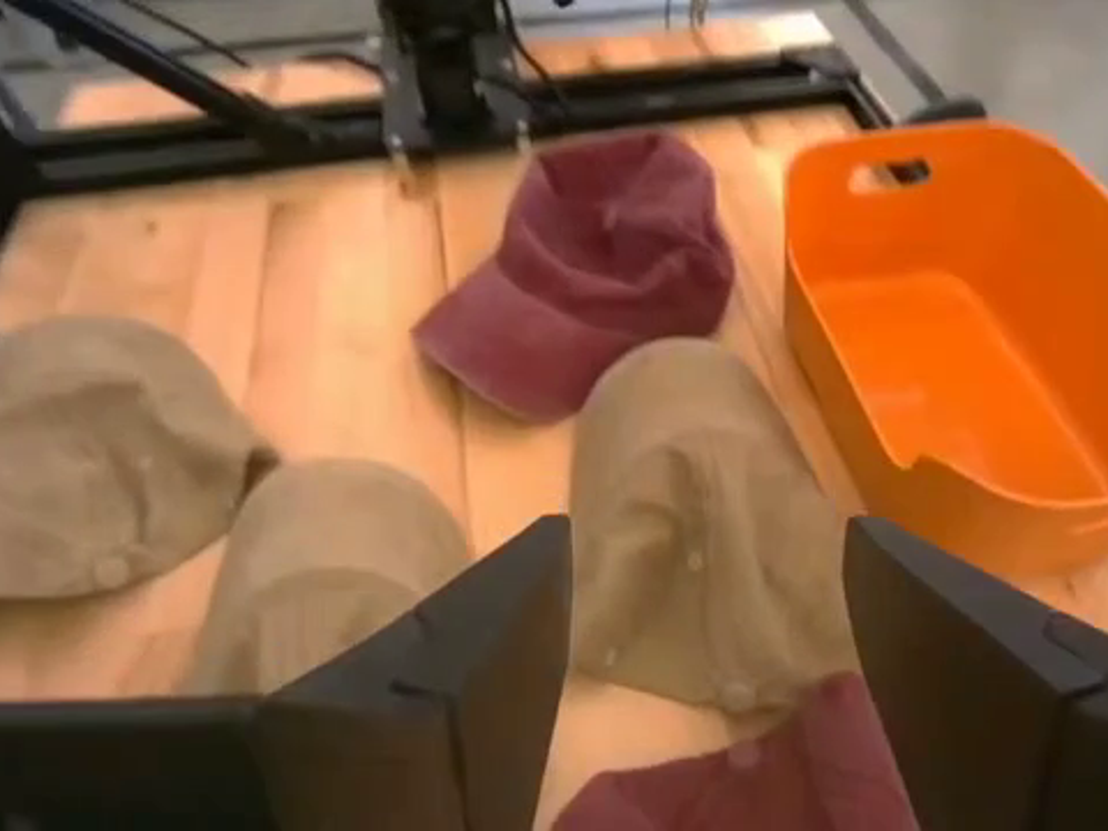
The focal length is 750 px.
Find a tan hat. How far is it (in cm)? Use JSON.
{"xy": [709, 527], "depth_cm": 38.4}
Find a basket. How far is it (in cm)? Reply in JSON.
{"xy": [1049, 391], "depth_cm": 49.8}
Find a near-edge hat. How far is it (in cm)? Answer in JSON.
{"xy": [802, 781], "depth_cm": 33.6}
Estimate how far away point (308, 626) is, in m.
0.336
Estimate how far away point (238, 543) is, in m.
0.399
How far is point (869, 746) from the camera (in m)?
0.316
